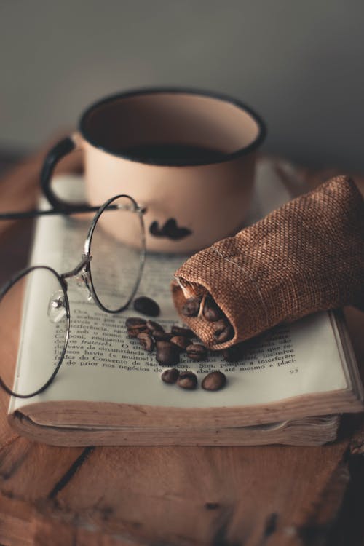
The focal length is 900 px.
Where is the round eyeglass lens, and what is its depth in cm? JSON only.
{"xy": [117, 254], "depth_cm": 39.8}
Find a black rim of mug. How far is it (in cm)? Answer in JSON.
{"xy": [176, 91], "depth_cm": 42.1}
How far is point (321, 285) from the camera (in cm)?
34.0
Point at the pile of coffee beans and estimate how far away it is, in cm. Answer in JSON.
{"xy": [173, 351], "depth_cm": 33.8}
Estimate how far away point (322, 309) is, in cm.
34.5
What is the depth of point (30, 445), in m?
0.33
